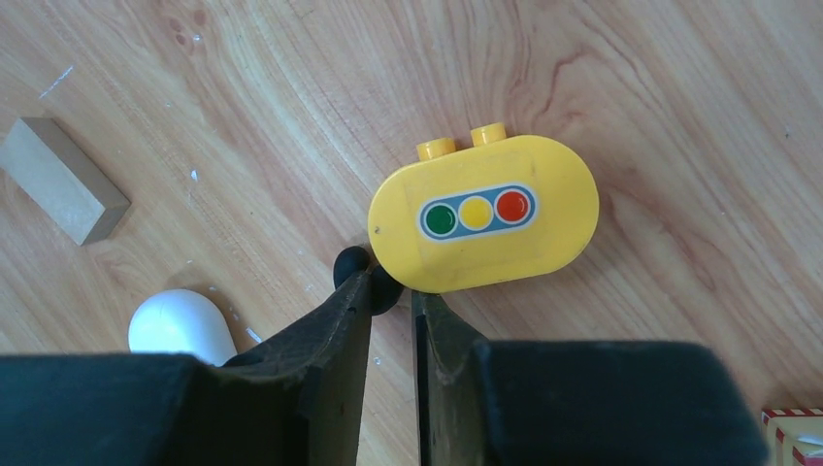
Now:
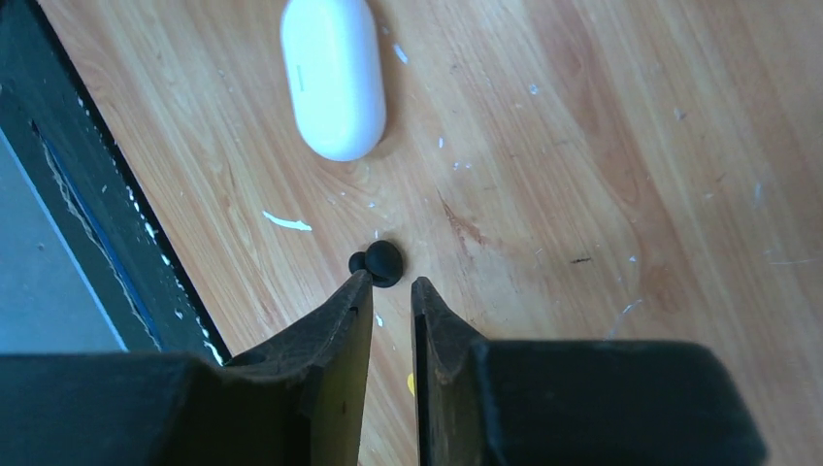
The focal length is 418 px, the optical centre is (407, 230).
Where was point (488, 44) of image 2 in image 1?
hidden
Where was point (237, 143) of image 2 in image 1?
hidden
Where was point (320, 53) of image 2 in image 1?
hidden
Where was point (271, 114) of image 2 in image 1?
hidden
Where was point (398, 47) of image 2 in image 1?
[251, 330]
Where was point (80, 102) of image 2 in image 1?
out of view
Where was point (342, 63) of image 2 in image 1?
hidden
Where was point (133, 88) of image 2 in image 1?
out of view
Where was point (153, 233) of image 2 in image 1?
out of view
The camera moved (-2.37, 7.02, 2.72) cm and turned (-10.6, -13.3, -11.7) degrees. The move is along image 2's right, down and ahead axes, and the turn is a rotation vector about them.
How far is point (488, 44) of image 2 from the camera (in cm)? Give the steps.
Match in image 1: hidden, so can't triangulate
Depth ≈ 14.7 cm
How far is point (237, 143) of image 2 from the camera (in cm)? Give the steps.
Match in image 1: hidden, so can't triangulate
Depth ≈ 22.1 cm
